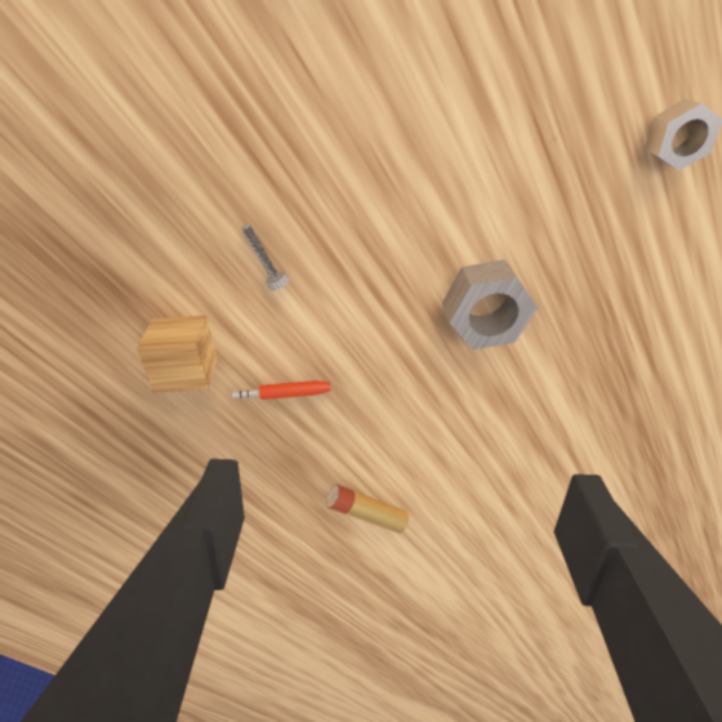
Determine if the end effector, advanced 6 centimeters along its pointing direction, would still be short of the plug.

Yes.

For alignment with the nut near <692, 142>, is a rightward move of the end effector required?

Yes.

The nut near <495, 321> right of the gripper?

Yes.

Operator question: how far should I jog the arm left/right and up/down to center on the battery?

Left 1 centimeter, down 14 centimeters.

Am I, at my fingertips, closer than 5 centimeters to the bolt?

No.

